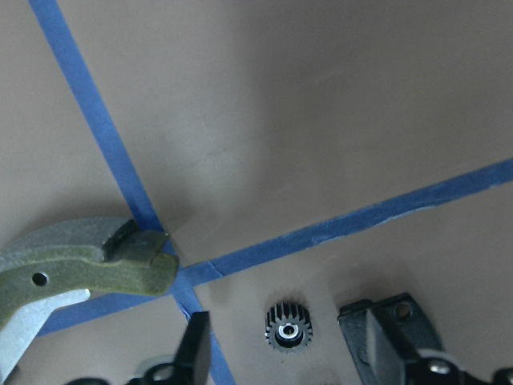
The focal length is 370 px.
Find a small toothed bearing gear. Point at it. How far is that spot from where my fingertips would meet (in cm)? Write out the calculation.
Where the fingertips would meet: pixel (287, 327), depth ≈ 16.0 cm
Small toothed bearing gear: pixel (287, 321), depth ≈ 17.1 cm
Forward = object depth - fingertip depth = 17.1 - 16.0 = 1.1 cm
Right of the fingertips ≈ 0.1 cm
Down from the fingertips ≈ 0.1 cm
Distance = √(forward² + right² + down²) = √(1.1² + 0.1² + 0.1²) = 1.1 cm
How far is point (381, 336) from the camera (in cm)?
13.2
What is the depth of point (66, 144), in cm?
15.6
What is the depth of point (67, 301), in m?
0.160
